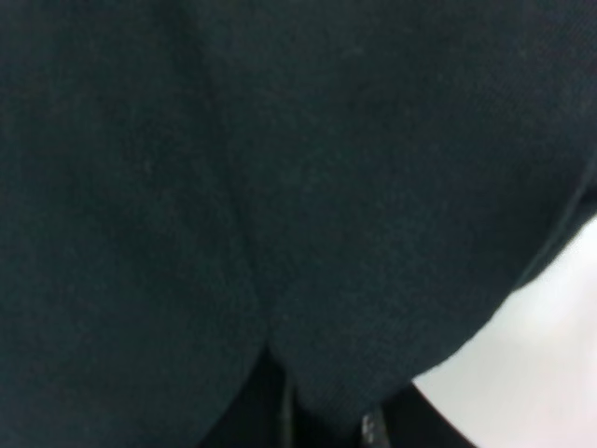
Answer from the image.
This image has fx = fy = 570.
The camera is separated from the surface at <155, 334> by 16.8 centimetres.
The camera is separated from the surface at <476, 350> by 20.7 centimetres.
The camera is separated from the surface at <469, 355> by 20.7 centimetres.
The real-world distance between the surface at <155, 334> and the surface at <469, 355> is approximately 11.2 centimetres.
